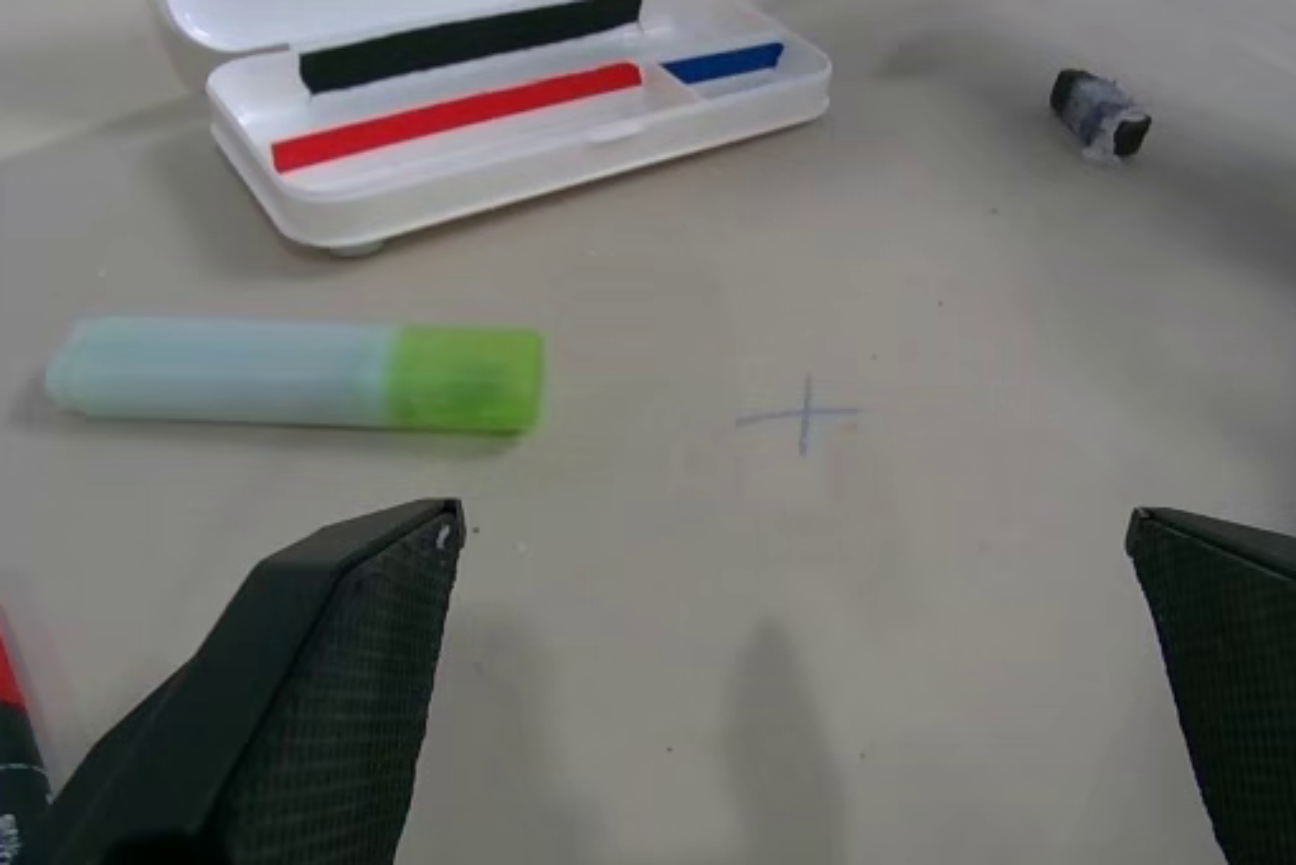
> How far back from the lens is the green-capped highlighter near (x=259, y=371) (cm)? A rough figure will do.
The camera is 21 centimeters from the green-capped highlighter near (x=259, y=371).
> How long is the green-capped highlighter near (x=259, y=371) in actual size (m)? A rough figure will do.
0.10 meters end to end.
